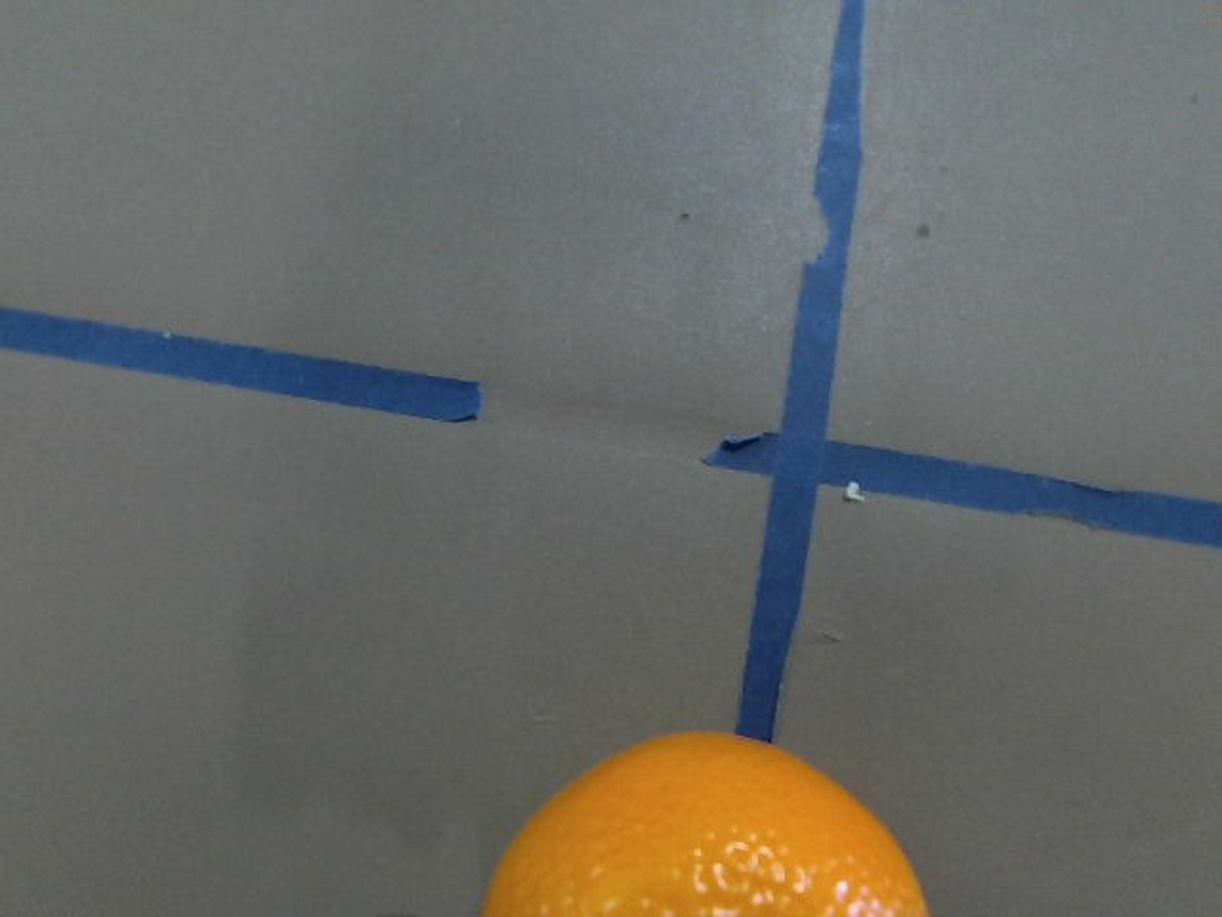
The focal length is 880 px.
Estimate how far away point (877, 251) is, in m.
0.202
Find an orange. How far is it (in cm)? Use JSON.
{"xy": [694, 822], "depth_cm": 13.7}
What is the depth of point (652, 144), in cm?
20.8
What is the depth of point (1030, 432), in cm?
19.4
